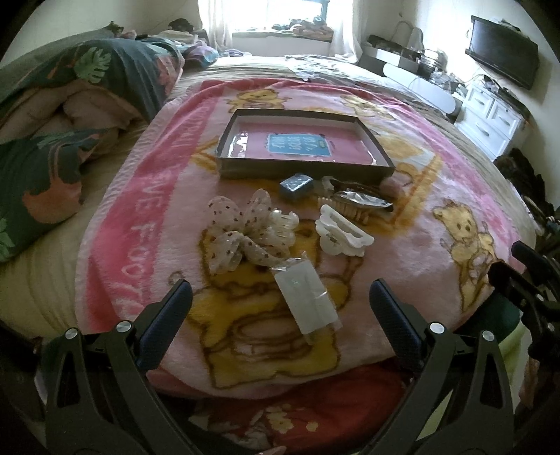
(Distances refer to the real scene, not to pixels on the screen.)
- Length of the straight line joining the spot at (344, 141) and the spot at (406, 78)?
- 2.076 metres
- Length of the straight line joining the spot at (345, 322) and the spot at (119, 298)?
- 0.260 metres
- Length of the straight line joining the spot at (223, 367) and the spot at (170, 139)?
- 0.467 metres
